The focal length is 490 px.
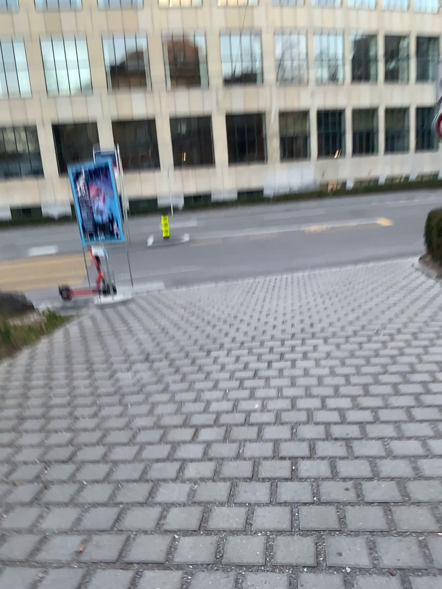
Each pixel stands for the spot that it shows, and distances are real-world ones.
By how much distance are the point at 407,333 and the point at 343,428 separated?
6.27 feet

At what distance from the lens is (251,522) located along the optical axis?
2113 millimetres

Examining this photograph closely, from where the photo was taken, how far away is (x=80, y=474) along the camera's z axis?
2643mm

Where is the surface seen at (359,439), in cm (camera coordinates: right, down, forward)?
(77, 84, 272)

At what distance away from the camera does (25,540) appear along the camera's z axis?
2.16 metres

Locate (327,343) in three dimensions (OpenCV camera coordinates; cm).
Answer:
(97, 50, 446)

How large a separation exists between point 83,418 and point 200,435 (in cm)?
90

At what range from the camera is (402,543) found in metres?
1.92

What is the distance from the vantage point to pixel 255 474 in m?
2.48

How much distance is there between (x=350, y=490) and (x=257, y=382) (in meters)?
1.50

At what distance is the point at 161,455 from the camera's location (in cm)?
276

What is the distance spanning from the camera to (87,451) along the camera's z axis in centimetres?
289

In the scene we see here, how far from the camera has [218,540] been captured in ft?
6.64

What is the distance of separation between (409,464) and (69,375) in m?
2.91

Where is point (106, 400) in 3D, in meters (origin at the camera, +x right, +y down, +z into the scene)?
(-0.84, 0.83, 3.64)

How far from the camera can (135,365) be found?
4.39 meters

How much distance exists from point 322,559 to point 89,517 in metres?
1.06
